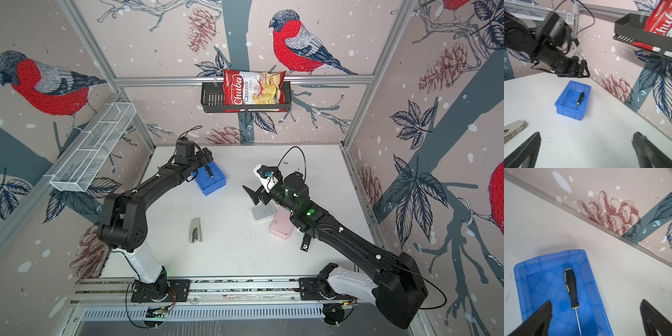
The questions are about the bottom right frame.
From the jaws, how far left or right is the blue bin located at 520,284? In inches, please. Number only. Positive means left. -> +4.8
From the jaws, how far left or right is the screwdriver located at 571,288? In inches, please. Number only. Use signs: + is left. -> +2.1
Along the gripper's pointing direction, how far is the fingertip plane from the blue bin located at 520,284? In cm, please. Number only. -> 5.0
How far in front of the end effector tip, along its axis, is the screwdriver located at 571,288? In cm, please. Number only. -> 9.1
